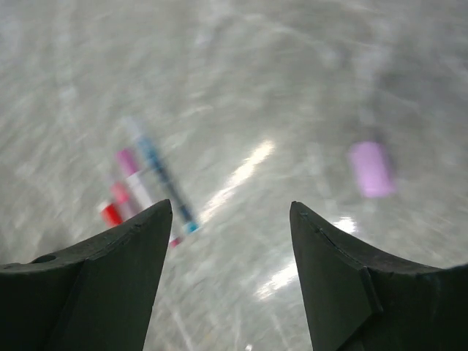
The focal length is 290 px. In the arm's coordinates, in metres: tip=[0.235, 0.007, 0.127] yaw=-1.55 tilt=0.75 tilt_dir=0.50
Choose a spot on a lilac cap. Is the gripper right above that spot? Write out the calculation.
Lilac cap: at (126, 159)
Going straight down, the gripper lands at: (288, 166)
Gap right in the image: about -0.187 m
Gap up in the image: about -0.005 m (as if seen from straight overhead; perspective puts the point's pixel above the landing spot)
Image right, in the arm's axes = (cos(yaw), sin(yaw)) = (cos(-1.55), sin(-1.55)) = (0.021, -1.000)
Image up, in the arm's axes = (-sin(yaw), cos(yaw)) = (1.000, 0.021)
Move = gap right * image right + gap up * image up = -0.187 * (0.021, -1.000) + (-0.005) * (1.000, 0.021) = (-0.009, 0.187) m
New position = tip + move = (0.235, 0.007) + (-0.009, 0.187) = (0.226, 0.194) m
Length of the move = sqrt((-0.009)^2 + 0.187^2) = 0.187 m
Lined up (within 0.02 m)? 0.187 >= 0.02, so no
